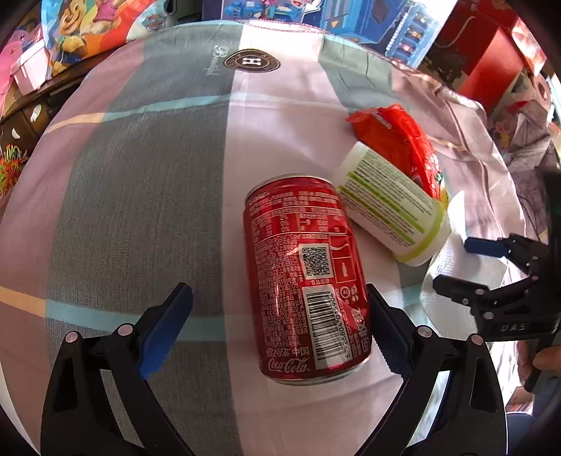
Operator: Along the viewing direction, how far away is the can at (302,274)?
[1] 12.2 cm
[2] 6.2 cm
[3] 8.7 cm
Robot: 3
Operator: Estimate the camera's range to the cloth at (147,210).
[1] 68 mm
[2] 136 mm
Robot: 2
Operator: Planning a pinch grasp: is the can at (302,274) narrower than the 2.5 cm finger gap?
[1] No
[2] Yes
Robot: 1
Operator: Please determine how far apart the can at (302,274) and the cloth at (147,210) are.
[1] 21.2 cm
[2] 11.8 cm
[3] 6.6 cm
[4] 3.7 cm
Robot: 2
